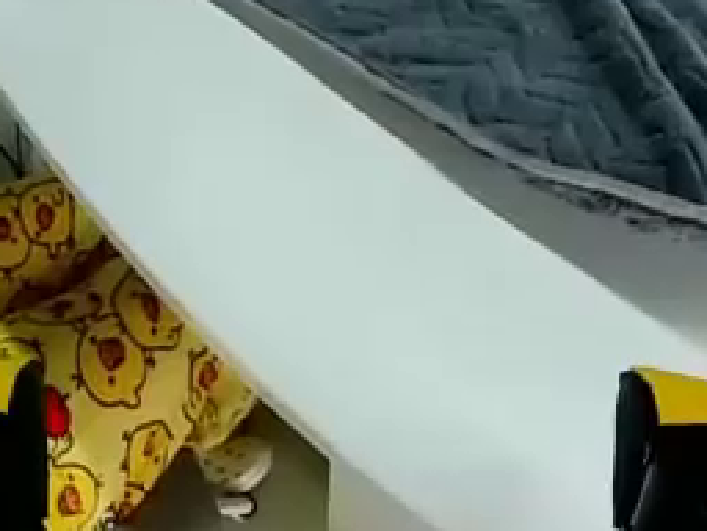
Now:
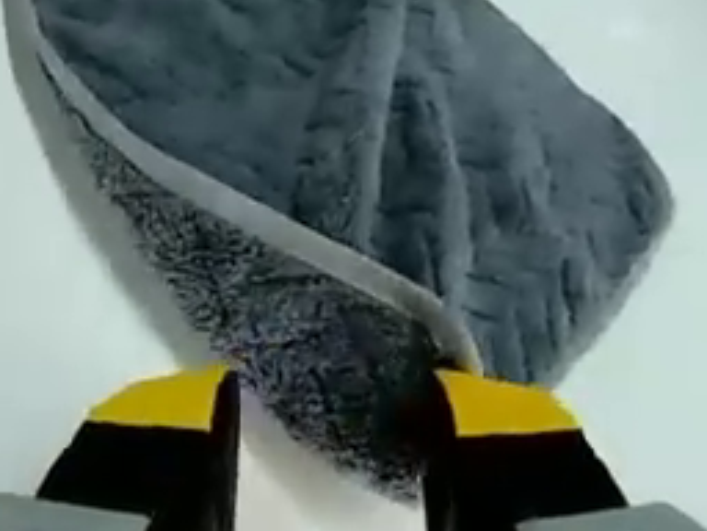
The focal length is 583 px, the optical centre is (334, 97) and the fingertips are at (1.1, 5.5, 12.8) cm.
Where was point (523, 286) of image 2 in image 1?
out of view
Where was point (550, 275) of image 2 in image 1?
out of view
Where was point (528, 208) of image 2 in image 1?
out of view
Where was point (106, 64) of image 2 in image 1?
[422, 58]
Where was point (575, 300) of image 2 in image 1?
out of view
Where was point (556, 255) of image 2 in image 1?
out of view
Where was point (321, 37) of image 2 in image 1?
out of view
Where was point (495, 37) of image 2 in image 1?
out of view
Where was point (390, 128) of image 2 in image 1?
[629, 15]
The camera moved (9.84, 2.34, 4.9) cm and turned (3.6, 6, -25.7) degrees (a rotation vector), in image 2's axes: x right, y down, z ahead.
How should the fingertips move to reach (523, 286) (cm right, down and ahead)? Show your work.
In image 1: out of view, so can't triangulate
Depth: about 21.5 cm
Right of the camera: about 7.5 cm
Down from the camera: about 7.5 cm
From the fingertips = (right, down, depth) - fingertips = (7.5, 7.5, 21.5) - (1.1, 5.5, 12.8) = (6.4, 2.0, 8.7) cm
If I closed now, would that point be between the fingertips? no
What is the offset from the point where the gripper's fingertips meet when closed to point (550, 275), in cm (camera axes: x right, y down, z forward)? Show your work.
In image 1: out of view, so can't triangulate
Depth: about 22.4 cm
Right of the camera: about 9.1 cm
Down from the camera: about 7.4 cm
From the fingertips = (right, down, depth) - fingertips = (9.1, 7.4, 22.4) - (1.1, 5.5, 12.8) = (8.0, 1.9, 9.6) cm
If I closed now, would that point be between the fingertips? no
